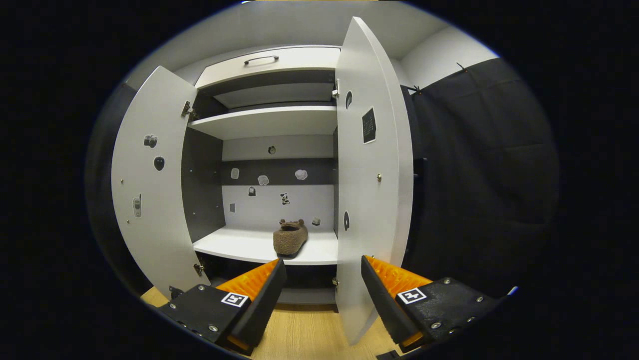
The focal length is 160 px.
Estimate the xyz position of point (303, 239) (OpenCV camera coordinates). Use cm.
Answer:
(-5.7, 21.3, 51.7)

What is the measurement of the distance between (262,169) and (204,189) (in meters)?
0.279

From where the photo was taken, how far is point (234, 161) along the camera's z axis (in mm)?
673

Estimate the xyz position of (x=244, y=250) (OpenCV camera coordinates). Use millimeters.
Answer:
(-255, 251, 453)

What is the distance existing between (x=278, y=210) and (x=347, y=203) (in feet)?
1.533

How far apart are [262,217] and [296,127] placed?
18.30 inches

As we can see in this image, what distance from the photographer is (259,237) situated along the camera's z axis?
22.91 inches

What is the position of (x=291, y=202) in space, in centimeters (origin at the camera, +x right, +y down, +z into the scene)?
(-12.6, 9.3, 69.2)

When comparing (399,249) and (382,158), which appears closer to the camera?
(399,249)

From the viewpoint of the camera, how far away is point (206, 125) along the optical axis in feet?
1.395

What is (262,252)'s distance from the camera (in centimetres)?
45.4

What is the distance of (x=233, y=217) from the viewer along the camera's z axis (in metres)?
0.680

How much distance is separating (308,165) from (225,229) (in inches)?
20.15

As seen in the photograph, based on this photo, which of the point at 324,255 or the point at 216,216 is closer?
the point at 324,255

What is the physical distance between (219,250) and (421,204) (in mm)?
1143

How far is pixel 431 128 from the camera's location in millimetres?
910

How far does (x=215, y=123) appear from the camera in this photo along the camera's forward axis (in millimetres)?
423

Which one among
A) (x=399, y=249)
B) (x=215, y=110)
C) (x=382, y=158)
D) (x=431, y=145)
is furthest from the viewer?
(x=431, y=145)

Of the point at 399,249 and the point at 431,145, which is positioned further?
the point at 431,145

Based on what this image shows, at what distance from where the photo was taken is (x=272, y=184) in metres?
0.686

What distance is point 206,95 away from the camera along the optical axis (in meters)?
0.434

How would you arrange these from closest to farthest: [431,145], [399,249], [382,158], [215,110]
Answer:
[399,249], [382,158], [215,110], [431,145]

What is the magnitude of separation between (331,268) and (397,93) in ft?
2.453
